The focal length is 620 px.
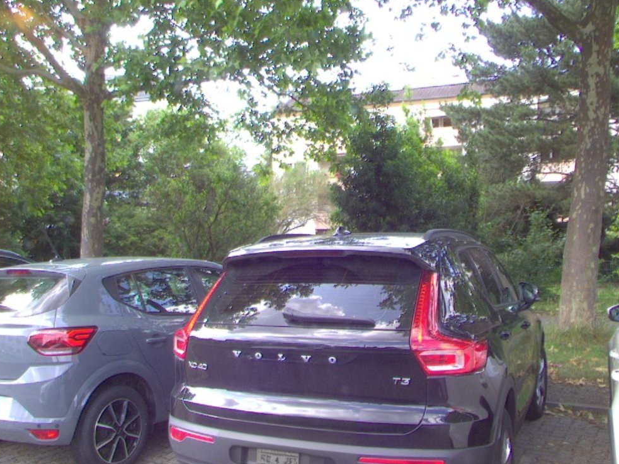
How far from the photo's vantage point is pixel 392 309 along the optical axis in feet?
9.23

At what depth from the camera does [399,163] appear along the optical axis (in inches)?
572

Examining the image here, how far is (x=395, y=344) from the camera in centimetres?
273

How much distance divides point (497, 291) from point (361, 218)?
11.7m

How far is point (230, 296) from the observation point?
125 inches

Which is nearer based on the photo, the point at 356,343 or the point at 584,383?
the point at 356,343

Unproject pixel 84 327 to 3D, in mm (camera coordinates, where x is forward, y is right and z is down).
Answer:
(4133, -1526, 623)

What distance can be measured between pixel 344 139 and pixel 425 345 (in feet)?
49.8

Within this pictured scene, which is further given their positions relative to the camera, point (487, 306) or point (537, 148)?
point (537, 148)

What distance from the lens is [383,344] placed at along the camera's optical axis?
2.76 meters

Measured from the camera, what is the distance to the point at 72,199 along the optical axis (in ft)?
111

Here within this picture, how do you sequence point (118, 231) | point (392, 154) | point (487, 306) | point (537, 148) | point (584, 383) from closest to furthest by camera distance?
point (487, 306) → point (584, 383) → point (392, 154) → point (537, 148) → point (118, 231)

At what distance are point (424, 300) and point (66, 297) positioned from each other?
2.66 meters

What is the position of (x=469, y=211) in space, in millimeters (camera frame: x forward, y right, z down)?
(15662, 4012, -491)

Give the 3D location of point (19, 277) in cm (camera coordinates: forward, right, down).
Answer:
(459, -219, 33)

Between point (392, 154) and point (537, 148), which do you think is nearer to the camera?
point (392, 154)

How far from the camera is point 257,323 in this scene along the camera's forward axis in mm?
3017

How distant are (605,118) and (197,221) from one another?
14.6 m

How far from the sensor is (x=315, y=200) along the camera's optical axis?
30.4m

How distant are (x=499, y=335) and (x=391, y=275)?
0.75m

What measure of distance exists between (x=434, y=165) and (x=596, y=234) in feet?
33.7

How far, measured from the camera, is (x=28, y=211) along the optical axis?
28121mm

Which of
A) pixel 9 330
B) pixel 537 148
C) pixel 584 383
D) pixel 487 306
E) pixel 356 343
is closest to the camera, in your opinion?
pixel 356 343
